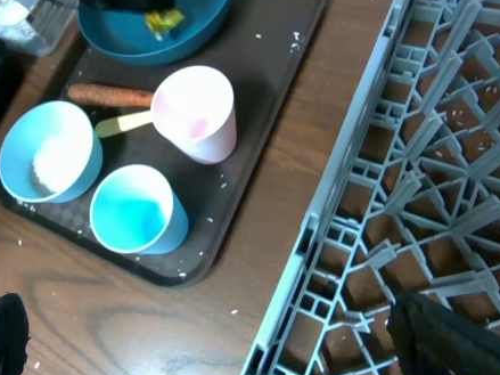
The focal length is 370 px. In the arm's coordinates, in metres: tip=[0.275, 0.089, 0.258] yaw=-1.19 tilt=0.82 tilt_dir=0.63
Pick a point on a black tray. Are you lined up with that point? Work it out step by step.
Black tray: pixel (277, 11)
Spot straight below the gripper: (265, 325)
Offset right in the image ≈ 0.025 m
Offset up in the image ≈ 0.354 m
Image right, in the arm's axes = (cos(yaw), sin(yaw)) = (cos(-1.19), sin(-1.19)) = (0.372, -0.928)
Image up, in the arm's axes = (-sin(yaw), cos(yaw)) = (0.928, 0.372)
Move = offset right × image right + offset up × image up = 0.025 × (0.372, -0.928) + 0.354 × (0.928, 0.372) = (0.338, 0.108) m
New position = tip + move = (0.275, 0.089) + (0.338, 0.108) = (0.613, 0.197) m
Distance to move = √(0.338² + 0.108²) = 0.355 m
Lined up (within 0.02 m)? 0.355 ≥ 0.02, so no
